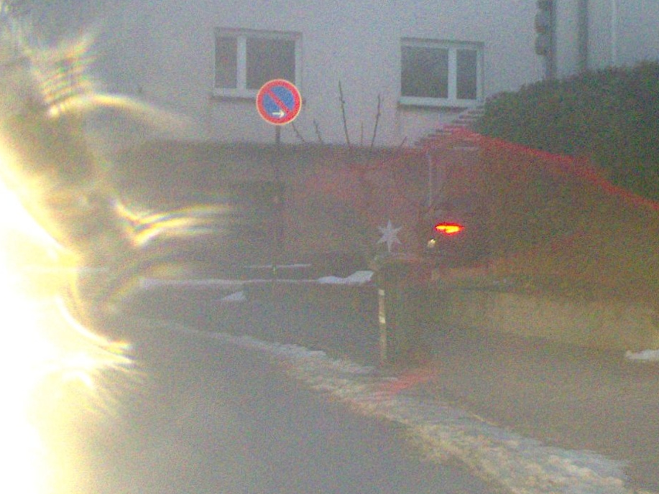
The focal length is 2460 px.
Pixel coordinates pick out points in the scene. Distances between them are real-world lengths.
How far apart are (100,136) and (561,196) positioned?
25.9 meters

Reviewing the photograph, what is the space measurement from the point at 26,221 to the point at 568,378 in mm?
31007

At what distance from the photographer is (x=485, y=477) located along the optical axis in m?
13.4

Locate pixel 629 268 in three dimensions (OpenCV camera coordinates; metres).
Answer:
(2.67, 0.19, 21.86)

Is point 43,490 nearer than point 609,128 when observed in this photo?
Yes

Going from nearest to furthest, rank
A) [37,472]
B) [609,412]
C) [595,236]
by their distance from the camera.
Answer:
[37,472], [609,412], [595,236]

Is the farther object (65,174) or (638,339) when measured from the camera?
(65,174)

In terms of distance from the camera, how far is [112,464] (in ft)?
46.2

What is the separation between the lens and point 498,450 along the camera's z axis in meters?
14.1

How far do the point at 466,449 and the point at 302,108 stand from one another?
1832cm

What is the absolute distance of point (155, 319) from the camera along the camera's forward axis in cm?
3013

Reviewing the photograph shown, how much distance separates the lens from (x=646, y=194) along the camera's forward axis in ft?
70.6

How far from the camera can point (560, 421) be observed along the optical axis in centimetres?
1605

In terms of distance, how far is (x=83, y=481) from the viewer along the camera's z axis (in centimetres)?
1319

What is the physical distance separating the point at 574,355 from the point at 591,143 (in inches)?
75.6

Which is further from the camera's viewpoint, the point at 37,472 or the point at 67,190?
the point at 67,190

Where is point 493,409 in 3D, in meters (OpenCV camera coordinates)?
(1.13, 1.12, 17.01)

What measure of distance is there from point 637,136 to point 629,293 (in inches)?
62.1

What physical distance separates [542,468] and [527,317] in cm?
1157

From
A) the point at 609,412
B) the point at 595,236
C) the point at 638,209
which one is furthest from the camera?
the point at 595,236

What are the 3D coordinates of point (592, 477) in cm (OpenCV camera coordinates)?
(140, 122, 1308)

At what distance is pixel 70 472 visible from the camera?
13.8 metres

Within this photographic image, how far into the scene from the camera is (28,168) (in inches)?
2310
